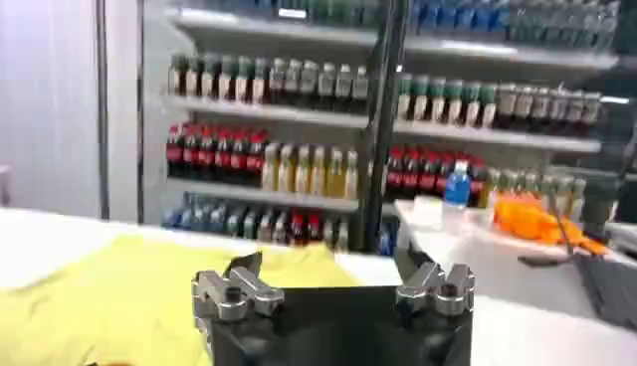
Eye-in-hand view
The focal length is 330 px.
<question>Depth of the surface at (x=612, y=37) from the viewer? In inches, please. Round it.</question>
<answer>53 in.</answer>
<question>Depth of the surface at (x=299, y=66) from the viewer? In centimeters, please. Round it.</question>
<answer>140 cm.</answer>
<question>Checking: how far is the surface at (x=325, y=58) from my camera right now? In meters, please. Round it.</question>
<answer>1.66 m.</answer>
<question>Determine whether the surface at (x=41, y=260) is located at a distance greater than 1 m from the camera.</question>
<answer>Nope.</answer>
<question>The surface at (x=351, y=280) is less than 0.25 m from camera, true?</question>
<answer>Nope.</answer>
